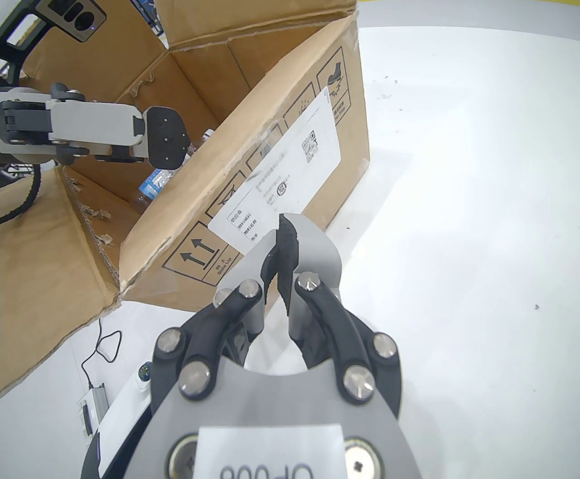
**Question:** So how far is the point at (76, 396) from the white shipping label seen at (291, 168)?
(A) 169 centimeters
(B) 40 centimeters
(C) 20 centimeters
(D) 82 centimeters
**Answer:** (A)

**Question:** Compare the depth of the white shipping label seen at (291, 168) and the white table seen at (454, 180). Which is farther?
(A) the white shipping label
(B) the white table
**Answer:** (B)

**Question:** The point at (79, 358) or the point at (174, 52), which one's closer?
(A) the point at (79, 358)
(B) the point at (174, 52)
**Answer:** (B)

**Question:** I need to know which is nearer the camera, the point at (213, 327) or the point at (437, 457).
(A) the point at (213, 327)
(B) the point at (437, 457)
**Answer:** (A)

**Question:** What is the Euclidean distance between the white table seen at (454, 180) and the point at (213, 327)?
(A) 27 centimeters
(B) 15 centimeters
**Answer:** (A)

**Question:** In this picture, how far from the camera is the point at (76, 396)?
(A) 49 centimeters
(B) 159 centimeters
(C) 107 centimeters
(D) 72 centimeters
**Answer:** (C)

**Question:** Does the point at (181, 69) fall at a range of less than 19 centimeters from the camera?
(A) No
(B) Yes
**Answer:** (A)

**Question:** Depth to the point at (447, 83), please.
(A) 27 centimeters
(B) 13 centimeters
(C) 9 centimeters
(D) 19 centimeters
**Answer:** (A)

